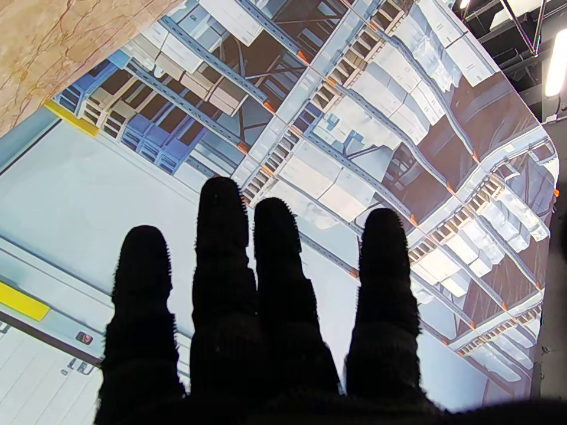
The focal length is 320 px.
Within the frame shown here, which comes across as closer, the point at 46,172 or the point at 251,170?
the point at 46,172

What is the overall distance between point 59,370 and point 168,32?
0.487 metres

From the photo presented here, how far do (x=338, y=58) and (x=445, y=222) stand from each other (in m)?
0.430

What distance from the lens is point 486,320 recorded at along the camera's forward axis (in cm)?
73.7

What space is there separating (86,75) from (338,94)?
0.428m

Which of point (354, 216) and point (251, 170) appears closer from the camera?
point (251, 170)

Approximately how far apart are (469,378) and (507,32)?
433.0cm

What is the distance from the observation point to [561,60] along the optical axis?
3345mm

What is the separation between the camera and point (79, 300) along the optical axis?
1.268 feet

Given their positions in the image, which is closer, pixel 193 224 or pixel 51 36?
pixel 51 36

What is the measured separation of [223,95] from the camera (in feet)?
1.711

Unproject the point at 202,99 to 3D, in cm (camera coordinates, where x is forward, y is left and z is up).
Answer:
(50.4, 12.6, 17.7)

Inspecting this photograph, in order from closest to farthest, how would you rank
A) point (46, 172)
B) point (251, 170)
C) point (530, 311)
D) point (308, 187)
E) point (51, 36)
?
point (51, 36) → point (46, 172) → point (251, 170) → point (308, 187) → point (530, 311)

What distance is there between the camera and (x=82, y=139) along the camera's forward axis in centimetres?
42.1

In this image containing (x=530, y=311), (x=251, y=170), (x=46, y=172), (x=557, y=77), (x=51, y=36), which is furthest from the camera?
(x=557, y=77)

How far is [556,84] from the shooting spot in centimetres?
329.9

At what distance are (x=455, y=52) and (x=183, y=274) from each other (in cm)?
99.2

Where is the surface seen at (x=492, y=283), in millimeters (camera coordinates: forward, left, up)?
(774, -507, -173)

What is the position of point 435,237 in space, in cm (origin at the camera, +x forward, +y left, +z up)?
(70.4, -33.4, -5.5)

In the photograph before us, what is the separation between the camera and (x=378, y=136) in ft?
2.191

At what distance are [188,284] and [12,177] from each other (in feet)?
0.800

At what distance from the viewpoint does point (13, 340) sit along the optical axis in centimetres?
35.3

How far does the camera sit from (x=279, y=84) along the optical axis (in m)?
0.574
